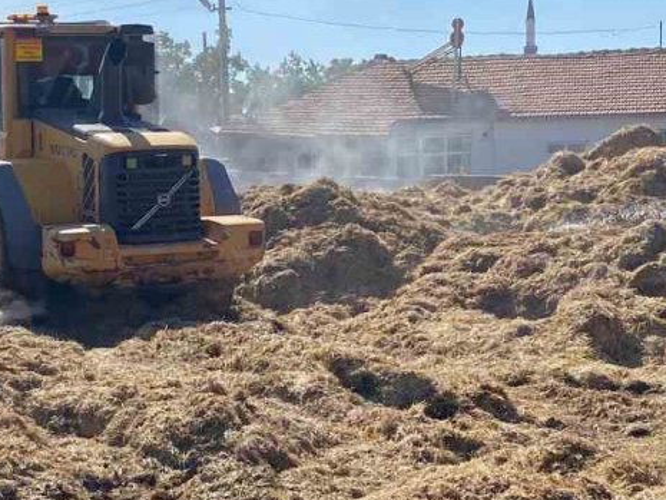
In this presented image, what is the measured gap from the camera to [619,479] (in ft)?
25.5

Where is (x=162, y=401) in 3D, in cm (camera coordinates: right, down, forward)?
(-108, 96, 906)

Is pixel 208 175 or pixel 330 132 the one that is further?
pixel 330 132

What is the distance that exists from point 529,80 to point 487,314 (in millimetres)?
30998

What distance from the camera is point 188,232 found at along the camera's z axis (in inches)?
523

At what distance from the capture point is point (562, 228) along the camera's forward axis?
16.2m

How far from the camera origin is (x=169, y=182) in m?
13.1

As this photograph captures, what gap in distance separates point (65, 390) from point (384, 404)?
2.16 m

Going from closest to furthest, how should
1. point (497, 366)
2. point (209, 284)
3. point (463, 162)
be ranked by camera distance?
point (497, 366)
point (209, 284)
point (463, 162)

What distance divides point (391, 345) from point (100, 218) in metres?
2.84

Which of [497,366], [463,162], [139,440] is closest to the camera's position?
[139,440]

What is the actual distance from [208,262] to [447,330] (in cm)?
225

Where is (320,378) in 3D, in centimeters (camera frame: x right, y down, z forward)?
(-9, 90, 1003)

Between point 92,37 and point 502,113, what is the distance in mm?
29070

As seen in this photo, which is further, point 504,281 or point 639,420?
point 504,281

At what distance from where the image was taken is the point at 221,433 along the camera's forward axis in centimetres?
845

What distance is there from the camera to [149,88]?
45.6 ft

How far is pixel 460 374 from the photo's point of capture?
35.2ft

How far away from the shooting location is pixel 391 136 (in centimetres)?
4179

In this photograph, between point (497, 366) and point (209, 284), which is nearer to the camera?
point (497, 366)

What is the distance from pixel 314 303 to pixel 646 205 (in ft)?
13.9

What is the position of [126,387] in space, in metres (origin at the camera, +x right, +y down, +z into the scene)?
(-1.37, 0.92, 9.51)

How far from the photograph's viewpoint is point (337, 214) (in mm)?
16863
